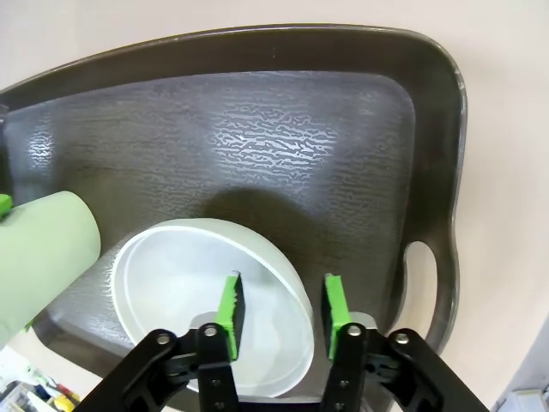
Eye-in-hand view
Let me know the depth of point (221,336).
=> 10.3 cm.
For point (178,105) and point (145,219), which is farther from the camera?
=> Point (145,219).
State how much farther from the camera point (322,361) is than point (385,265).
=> 3.2 cm.
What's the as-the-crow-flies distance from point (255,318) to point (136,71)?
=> 15.7 cm.
